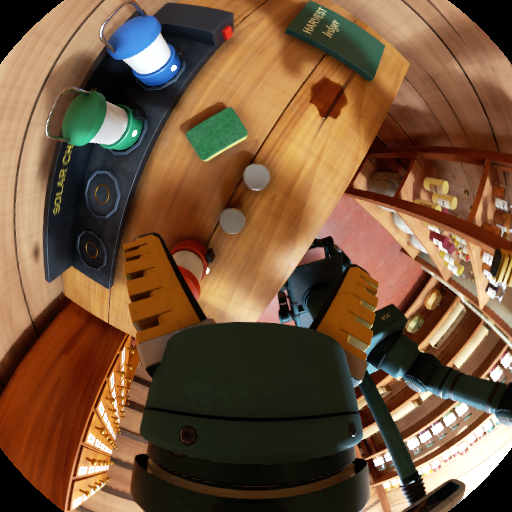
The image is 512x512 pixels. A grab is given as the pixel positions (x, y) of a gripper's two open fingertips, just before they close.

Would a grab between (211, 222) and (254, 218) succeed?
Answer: Yes

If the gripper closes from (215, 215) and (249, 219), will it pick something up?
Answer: Yes

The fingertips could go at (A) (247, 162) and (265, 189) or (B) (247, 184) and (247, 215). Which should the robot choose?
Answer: A

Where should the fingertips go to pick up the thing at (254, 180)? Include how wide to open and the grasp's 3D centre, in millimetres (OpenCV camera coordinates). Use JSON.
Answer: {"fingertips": [[253, 194], [256, 159]], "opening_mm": 67, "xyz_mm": [-2, -146, 337]}

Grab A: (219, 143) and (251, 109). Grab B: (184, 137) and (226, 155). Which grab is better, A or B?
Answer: B

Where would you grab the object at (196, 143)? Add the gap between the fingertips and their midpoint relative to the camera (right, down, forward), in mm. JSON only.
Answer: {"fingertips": [[206, 117], [229, 154]], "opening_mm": 88, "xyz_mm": [-70, -220, 300]}

